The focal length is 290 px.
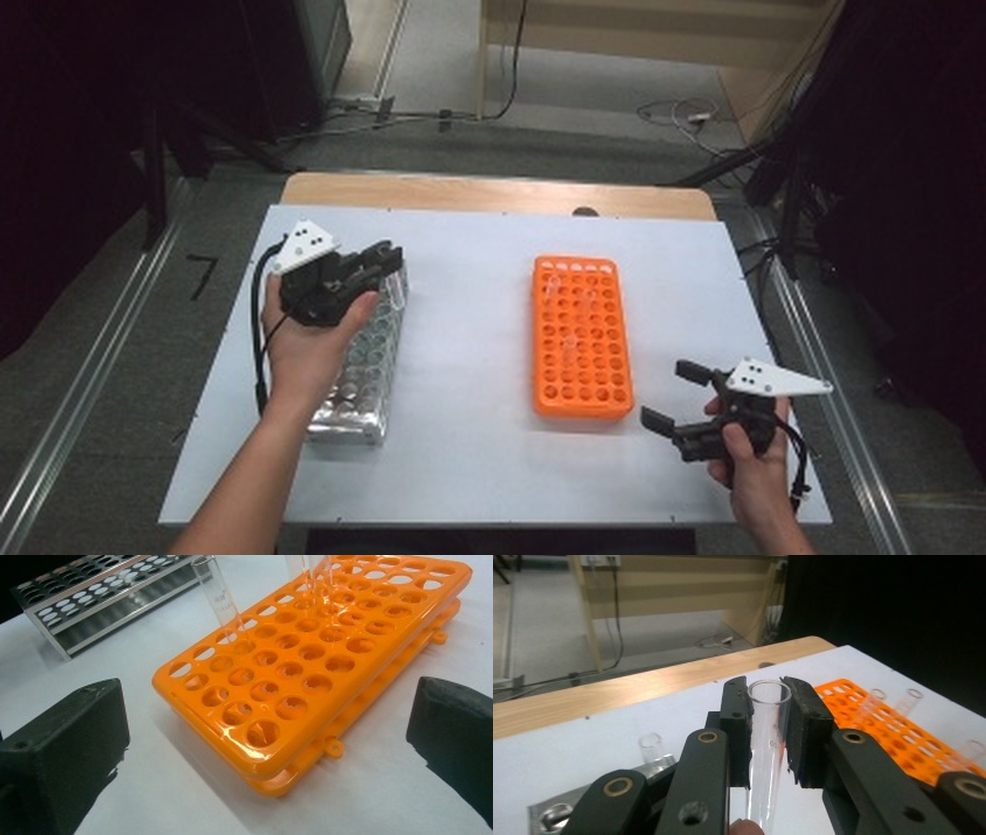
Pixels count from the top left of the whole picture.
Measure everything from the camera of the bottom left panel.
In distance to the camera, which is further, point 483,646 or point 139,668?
point 139,668

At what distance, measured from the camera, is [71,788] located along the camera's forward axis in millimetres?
66

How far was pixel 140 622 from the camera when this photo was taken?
1.238 ft

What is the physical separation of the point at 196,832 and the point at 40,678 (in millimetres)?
288

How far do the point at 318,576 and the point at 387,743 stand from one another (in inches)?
4.87

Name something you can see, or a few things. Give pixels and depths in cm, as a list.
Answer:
- orange rack (310, 664): 18.3 cm

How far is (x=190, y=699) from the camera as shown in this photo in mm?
183

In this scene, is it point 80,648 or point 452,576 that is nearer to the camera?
point 452,576

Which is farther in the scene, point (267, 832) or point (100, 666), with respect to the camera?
point (100, 666)

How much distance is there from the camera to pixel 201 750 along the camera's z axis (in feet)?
0.709

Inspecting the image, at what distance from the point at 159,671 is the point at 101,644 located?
0.642 feet

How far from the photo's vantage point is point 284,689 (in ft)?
0.570

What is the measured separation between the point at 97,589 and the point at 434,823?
1.372ft

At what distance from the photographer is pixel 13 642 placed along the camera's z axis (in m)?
0.416

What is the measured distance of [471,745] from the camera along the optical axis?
6.8cm

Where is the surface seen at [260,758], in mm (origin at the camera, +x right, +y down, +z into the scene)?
(7, 32, 144)

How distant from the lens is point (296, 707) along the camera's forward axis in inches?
6.68

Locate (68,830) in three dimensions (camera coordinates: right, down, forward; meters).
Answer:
(-0.041, 0.031, 0.065)
